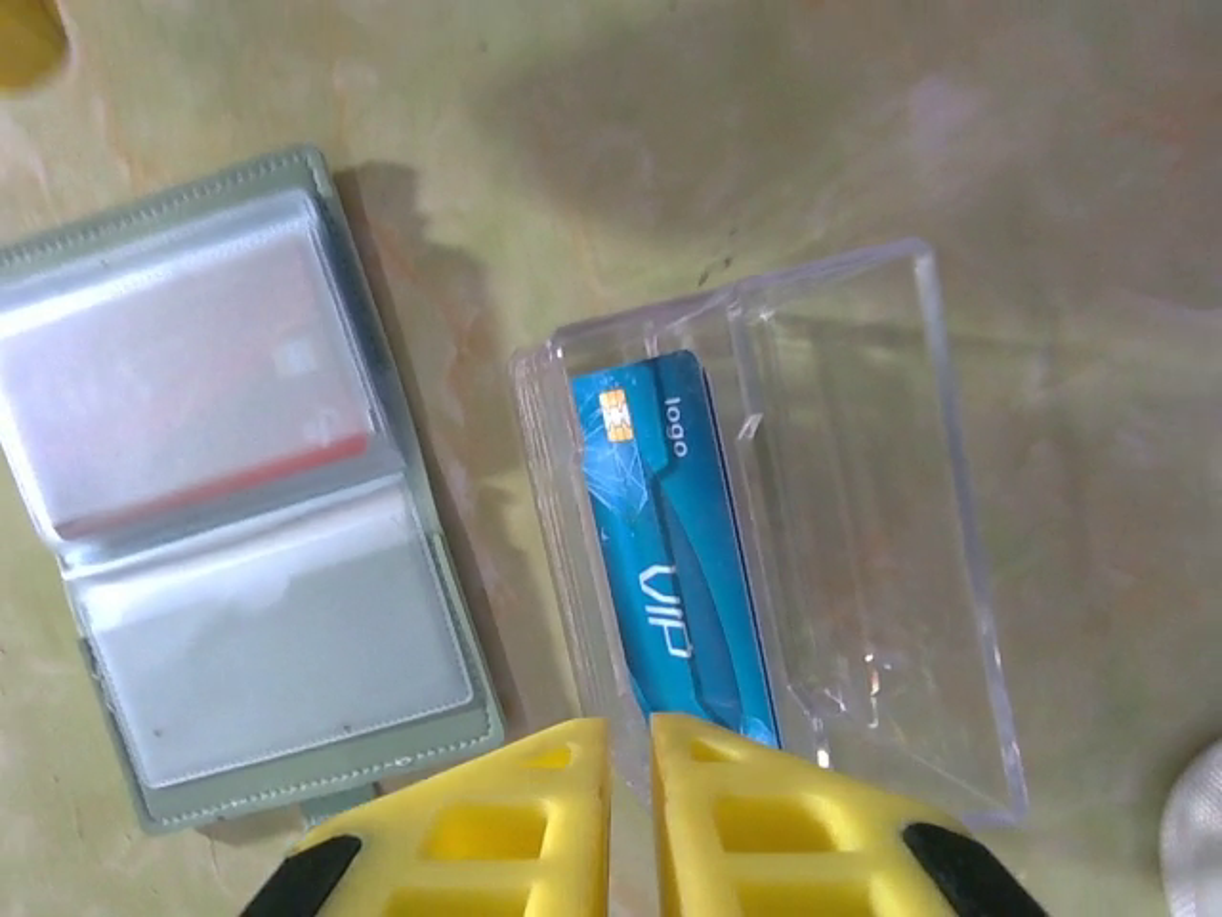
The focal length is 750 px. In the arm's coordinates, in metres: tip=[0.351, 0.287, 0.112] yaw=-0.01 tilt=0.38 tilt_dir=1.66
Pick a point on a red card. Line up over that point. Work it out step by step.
Red card: pixel (287, 459)
Going straight down, the gripper lands at: (640, 609)
Error right in the picture ≈ -0.086 m
Error up in the picture ≈ 0.033 m
Picture right, in the arm's axes = (cos(yaw), sin(yaw)) = (cos(-0.01), sin(-0.01)) = (1.000, -0.010)
Picture up, in the arm's axes = (-sin(yaw), cos(yaw)) = (0.010, 1.000)
Move = error right × picture right + error up × picture up = -0.086 × (1.000, -0.010) + 0.033 × (0.010, 1.000) = (-0.086, 0.034) m
Target = tip + move = (0.351, 0.287) + (-0.086, 0.034) = (0.265, 0.321) m
Distance to move = √((-0.086)² + 0.034²) = 0.092 m
Lined up before moving (within 0.02 m)? 0.092 ≥ 0.02, so no
